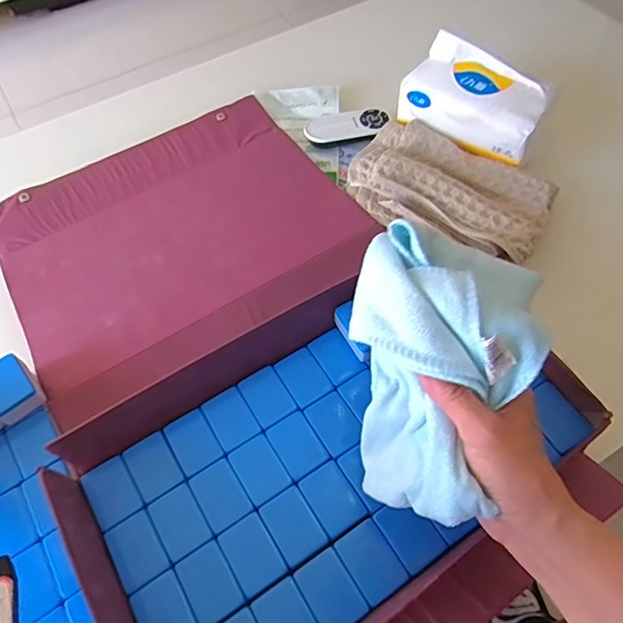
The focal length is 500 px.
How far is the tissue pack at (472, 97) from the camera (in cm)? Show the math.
Edges: (410, 71), (534, 130)
Physical size ≈ 16.0 cm
Apparent size = sqrt((534 - 410)^2 + (130 - 71)^2) = 137 px
Distance from the camera = focal length * physical size / apparent size = 500 * 16.0 / 137 = 58.4 cm
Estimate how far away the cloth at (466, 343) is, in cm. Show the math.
Edges: (441, 232), (441, 525)
Physical size ≈ 18.6 cm
Apparent size = 525 - 232 = 293 px
Distance from the camera = focal length * physical size / apparent size = 500 * 18.6 / 293 = 31.7 cm
